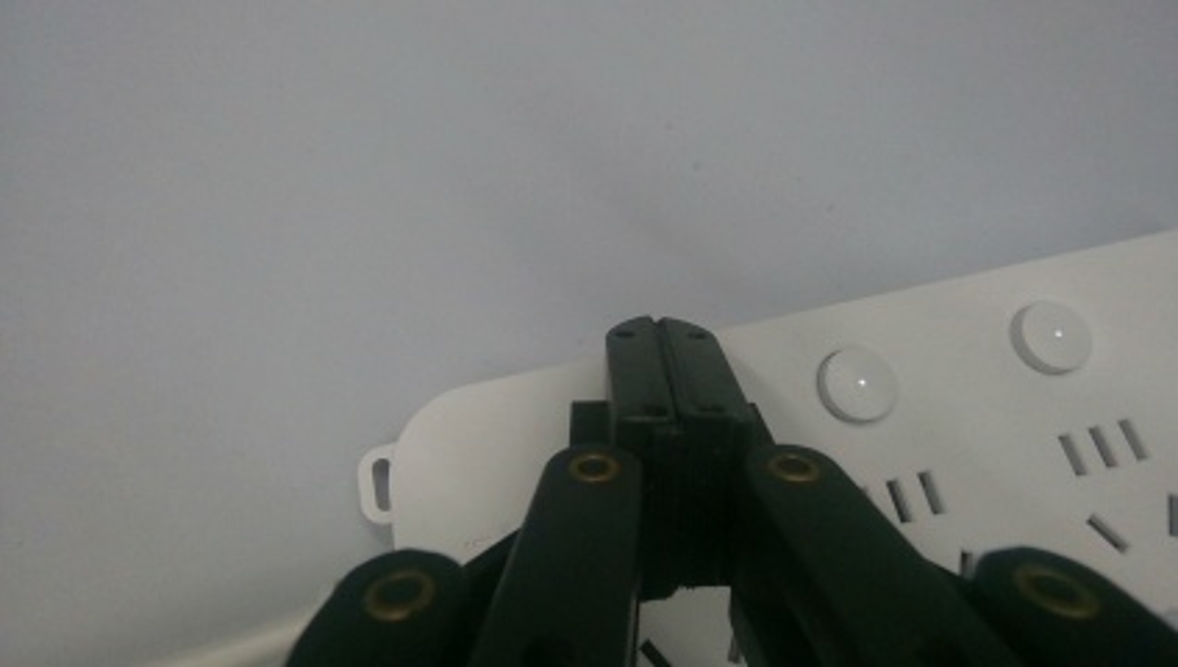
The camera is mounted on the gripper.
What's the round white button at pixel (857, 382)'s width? About 1.5 cm
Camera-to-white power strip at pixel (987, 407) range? About 11.4 cm
